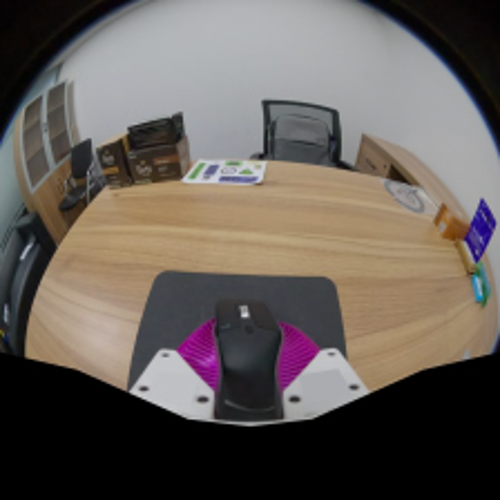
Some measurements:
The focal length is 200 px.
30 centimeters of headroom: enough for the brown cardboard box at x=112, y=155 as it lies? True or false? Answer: True
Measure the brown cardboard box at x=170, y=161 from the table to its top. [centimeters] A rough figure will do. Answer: Its top is 9 centimeters up.
